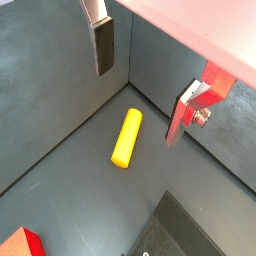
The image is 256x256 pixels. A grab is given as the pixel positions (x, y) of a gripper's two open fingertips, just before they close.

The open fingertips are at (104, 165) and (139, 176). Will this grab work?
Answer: No

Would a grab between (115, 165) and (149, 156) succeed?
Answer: No

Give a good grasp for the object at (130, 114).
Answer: [[115, 134], [140, 144]]

